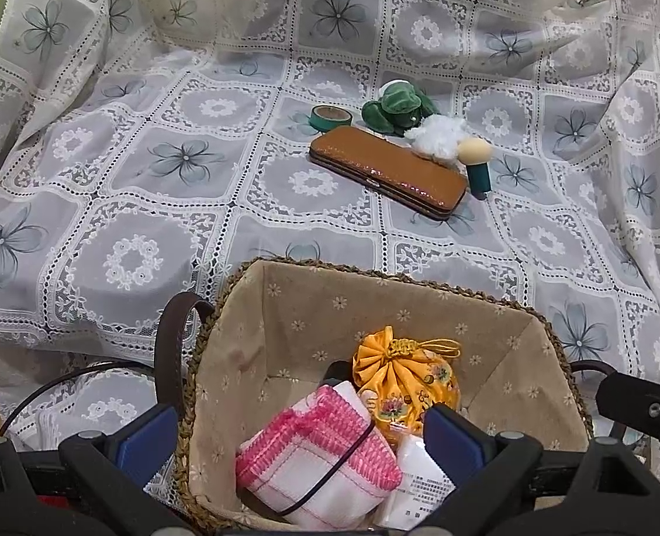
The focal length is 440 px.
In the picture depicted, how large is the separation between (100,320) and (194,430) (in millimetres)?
141

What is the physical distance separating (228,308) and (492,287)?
203 millimetres

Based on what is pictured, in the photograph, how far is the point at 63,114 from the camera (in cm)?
39.0

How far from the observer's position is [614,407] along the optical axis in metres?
0.134

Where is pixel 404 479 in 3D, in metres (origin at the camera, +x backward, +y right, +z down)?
(-0.225, 0.044, 0.119)

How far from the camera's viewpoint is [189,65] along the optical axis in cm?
54.2

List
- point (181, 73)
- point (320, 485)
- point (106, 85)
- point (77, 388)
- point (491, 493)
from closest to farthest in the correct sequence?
point (491, 493), point (320, 485), point (77, 388), point (106, 85), point (181, 73)

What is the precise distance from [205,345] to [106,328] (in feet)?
0.347

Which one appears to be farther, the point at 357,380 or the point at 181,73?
the point at 181,73

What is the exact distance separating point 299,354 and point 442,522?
251 millimetres

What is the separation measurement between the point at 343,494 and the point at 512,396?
155mm

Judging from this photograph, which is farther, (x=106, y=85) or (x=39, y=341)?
(x=106, y=85)

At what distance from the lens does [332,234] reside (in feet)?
1.085

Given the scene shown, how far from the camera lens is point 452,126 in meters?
0.462

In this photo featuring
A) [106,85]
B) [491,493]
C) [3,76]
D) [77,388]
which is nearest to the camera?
[491,493]

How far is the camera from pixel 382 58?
1.816 feet

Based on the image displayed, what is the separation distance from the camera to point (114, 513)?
5.9 cm

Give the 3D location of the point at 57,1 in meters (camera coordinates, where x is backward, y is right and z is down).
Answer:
(-0.337, -0.285, -0.299)

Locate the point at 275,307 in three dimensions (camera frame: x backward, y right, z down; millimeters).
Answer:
(-289, -37, 26)

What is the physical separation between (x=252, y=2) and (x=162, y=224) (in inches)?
15.68

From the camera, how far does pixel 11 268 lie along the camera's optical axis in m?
0.265

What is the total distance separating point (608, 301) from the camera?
350 mm

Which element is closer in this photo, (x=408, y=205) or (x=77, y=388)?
(x=77, y=388)
